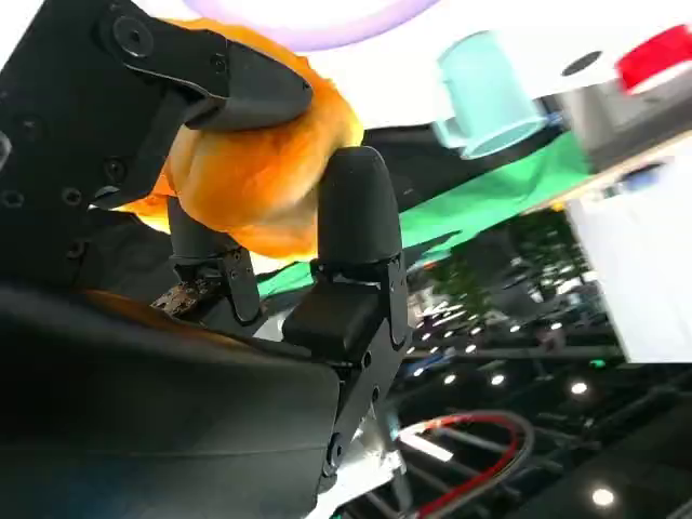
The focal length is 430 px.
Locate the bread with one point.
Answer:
(254, 173)

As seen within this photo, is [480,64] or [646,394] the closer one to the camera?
[480,64]

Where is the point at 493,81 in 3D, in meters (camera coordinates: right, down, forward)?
(0.130, -0.161, 0.371)

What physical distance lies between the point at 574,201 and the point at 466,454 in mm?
3047

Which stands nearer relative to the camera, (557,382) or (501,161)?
(501,161)

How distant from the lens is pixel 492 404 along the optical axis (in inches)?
203.55

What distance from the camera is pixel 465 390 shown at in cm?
523.1

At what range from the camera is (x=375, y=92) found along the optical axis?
426 mm

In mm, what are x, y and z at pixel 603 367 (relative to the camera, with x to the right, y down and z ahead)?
(2867, 1155, 4675)

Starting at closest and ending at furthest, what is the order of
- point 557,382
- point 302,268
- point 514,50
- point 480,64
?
point 480,64 → point 514,50 → point 302,268 → point 557,382

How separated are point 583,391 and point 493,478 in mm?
1630

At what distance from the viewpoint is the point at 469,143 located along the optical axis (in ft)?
1.247

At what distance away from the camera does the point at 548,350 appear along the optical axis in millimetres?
5097

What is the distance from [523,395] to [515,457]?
138.3cm

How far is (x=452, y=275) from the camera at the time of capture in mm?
4654

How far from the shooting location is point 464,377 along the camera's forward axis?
5.279 metres

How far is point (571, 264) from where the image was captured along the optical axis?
4184mm

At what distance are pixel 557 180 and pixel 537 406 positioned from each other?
4483mm
